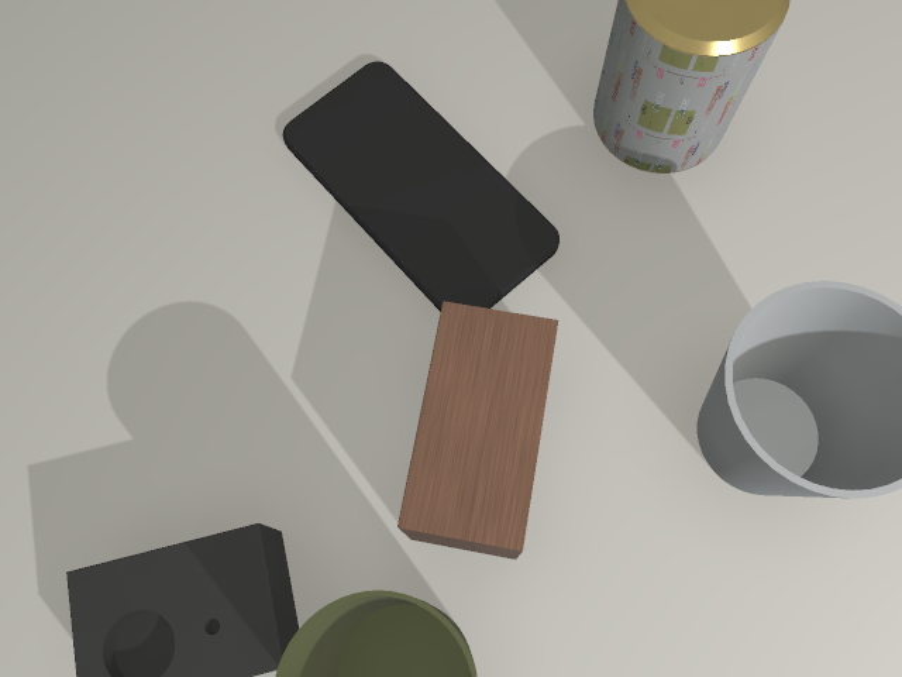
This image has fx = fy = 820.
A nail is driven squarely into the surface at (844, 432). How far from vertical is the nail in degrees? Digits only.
82
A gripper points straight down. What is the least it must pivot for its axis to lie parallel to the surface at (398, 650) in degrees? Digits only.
90
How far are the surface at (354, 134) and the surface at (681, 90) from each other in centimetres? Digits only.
18.0
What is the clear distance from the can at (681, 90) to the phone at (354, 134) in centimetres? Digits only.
5.5
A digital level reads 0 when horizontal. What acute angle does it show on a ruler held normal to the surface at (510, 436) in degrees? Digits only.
90
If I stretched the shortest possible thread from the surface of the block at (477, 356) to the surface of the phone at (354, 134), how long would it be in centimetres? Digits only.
1.1
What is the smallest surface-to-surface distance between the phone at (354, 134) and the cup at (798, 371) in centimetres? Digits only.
10.7
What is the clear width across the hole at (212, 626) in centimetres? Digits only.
0.7
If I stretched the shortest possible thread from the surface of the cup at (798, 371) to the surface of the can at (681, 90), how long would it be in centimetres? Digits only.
10.5
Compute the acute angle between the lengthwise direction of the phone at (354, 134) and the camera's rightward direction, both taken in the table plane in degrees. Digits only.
49
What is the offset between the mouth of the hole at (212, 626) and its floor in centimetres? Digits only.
1.0
